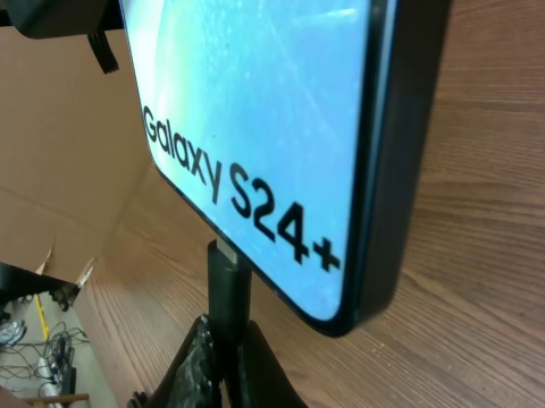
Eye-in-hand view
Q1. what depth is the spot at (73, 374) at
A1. It's about 2491 mm away.

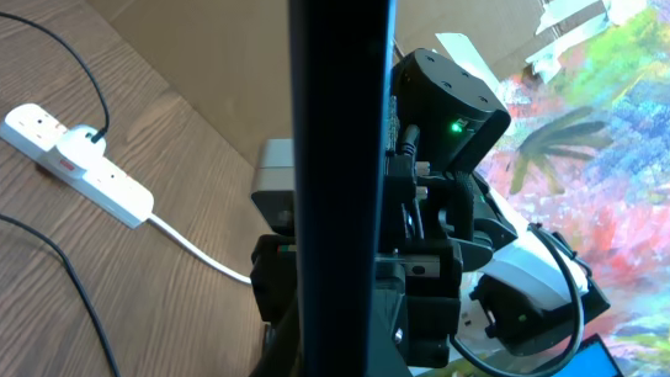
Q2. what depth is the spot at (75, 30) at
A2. It's about 690 mm away.

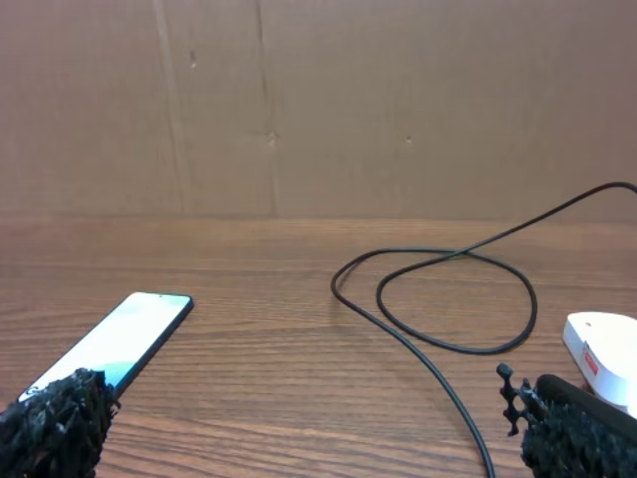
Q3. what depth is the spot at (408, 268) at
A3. It's about 489 mm away.

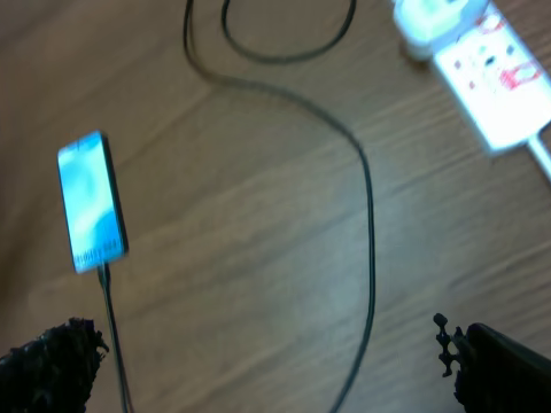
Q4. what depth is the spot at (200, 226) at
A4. It's about 399 mm away.

